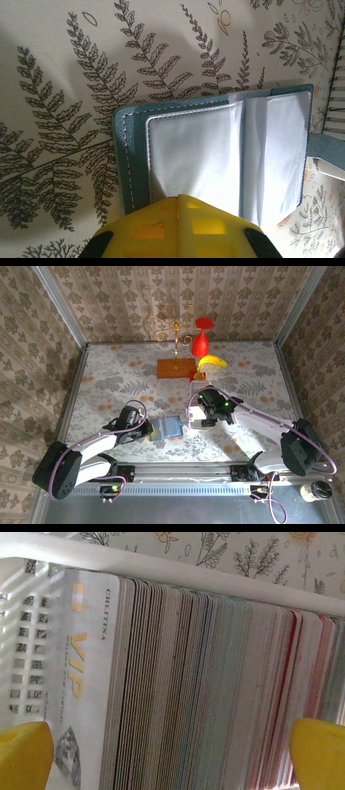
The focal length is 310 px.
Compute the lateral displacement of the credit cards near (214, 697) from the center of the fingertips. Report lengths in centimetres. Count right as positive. 1.7
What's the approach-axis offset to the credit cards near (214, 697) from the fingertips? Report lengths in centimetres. 2.7
